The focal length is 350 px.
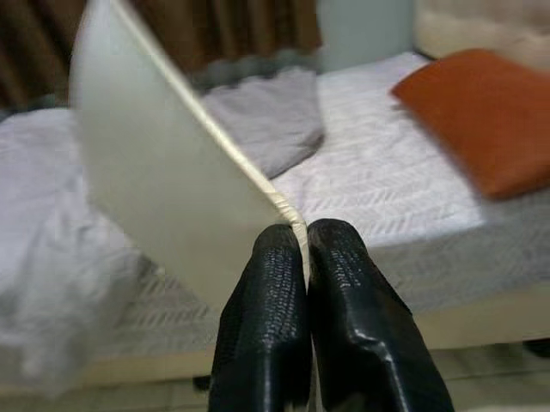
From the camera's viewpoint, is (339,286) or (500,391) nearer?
(339,286)

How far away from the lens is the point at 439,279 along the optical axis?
2.027ft

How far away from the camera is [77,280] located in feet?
1.884

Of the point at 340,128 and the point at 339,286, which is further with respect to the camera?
the point at 340,128

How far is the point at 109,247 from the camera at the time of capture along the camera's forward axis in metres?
0.590

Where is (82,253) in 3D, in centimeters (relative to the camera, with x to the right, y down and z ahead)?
(-33.4, 8.2, 59.8)

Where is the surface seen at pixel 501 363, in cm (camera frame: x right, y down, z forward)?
(53.8, 38.0, 83.8)

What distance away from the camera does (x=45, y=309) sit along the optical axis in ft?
1.873

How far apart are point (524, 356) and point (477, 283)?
387mm

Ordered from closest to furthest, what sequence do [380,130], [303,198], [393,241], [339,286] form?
[339,286]
[393,241]
[303,198]
[380,130]

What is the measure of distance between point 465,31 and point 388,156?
19.59 inches

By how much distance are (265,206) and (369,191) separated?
593 mm

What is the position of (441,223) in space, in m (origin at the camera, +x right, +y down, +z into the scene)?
(0.269, 0.030, 0.574)

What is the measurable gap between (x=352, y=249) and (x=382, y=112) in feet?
3.075

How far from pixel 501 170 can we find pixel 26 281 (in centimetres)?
80.3

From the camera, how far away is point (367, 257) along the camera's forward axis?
0.074m

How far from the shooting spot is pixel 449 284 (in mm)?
626

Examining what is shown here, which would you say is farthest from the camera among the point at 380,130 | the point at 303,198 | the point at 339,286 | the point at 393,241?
the point at 380,130

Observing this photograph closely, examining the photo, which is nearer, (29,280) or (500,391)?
(29,280)

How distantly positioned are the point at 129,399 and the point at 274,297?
1002 mm

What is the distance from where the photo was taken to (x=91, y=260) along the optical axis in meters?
0.586

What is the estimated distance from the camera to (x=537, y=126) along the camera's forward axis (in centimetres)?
54.9

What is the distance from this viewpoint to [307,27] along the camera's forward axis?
3.809ft
